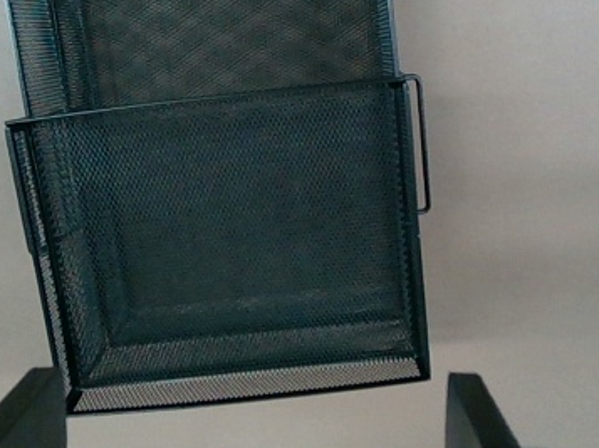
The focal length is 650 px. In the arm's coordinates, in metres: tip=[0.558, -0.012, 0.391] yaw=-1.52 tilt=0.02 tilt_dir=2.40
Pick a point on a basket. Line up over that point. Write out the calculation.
Basket: pixel (190, 257)
Spot straight below the gripper: (294, 162)
Error right in the picture ≈ -0.091 m
Error up in the picture ≈ -0.081 m
Picture right, in the arm's axes = (cos(yaw), sin(yaw)) = (cos(-1.52), sin(-1.52)) = (0.051, -0.999)
Picture up, in the arm's axes = (-sin(yaw), cos(yaw)) = (0.999, 0.051)
Move = error right × picture right + error up × picture up = -0.091 × (0.051, -0.999) + (-0.081) × (0.999, 0.051) = (-0.086, 0.087) m
Goal = tip + move = (0.558, -0.012) + (-0.086, 0.087) = (0.472, 0.075) m
Length of the move = √((-0.086)² + 0.087²) = 0.122 m
Lined up to begin with (within 0.02 m)? 0.122 ≥ 0.02, so no
